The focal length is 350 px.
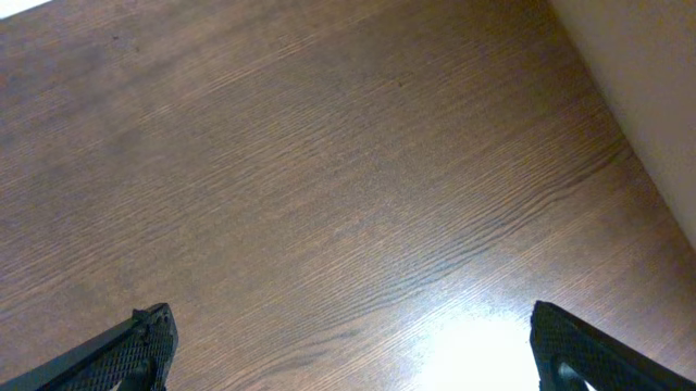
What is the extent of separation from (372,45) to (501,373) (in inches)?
14.31

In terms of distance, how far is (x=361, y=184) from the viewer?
357mm

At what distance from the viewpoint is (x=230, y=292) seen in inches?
12.96

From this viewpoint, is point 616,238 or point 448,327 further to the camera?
point 616,238

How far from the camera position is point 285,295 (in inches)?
13.17

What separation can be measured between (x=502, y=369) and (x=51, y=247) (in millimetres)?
443

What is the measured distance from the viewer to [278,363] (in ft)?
1.069

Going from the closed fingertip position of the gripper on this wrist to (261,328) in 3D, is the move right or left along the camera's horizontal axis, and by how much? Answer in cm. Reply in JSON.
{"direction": "left", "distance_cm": 7.8}

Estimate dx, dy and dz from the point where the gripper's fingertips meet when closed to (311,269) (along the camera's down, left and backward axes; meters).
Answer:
(0.038, 0.032, -0.246)

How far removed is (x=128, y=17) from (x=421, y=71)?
0.305 metres

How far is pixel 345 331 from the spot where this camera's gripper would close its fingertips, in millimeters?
260

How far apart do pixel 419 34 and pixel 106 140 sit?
0.339 metres

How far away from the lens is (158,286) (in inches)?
12.70

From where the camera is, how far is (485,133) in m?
0.381

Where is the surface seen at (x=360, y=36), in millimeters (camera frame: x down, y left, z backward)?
(-170, -17, -379)

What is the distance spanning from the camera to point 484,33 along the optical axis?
39.8 centimetres

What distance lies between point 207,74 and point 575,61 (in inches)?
16.24

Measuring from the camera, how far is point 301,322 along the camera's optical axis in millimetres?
333

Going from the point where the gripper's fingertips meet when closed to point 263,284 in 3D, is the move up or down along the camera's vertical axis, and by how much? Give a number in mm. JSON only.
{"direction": "down", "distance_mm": 50}

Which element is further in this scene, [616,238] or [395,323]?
[616,238]

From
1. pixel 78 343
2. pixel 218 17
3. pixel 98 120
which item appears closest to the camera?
pixel 78 343

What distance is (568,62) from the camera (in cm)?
40.6

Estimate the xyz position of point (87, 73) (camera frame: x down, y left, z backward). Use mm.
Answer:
(-118, 250, -340)

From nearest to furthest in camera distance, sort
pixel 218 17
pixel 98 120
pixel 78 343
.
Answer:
1. pixel 78 343
2. pixel 98 120
3. pixel 218 17

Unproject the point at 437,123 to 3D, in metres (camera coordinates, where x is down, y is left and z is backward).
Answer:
(-0.076, -0.099, -0.376)

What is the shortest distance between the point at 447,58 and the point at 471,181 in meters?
0.140

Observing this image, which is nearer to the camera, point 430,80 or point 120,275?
point 120,275
